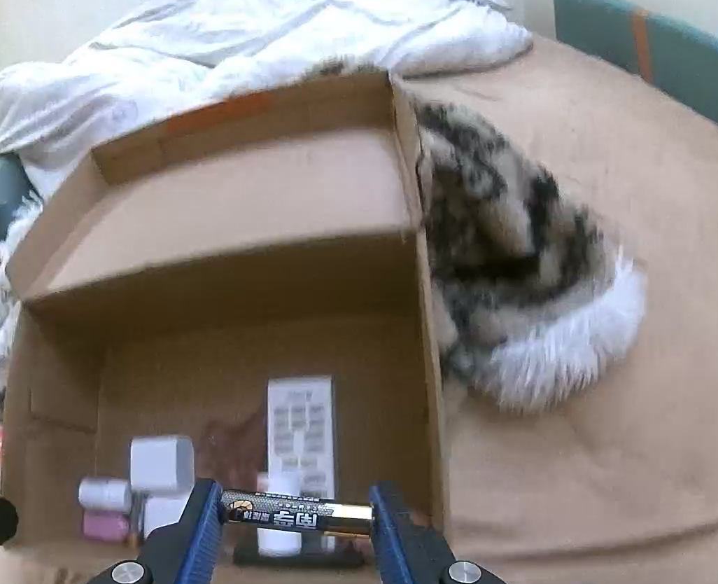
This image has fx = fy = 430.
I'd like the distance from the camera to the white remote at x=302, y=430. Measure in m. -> I'd estimate 0.261 meters.
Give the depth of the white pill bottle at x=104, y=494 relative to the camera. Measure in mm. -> 252 millimeters.
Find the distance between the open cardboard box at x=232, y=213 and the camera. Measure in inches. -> Somewhere near 10.2 inches.
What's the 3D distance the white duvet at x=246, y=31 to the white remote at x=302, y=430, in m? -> Estimated: 1.141 meters.
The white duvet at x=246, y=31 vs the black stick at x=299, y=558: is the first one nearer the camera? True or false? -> false
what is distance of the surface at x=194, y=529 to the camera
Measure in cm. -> Roughly 8.0 centimeters.
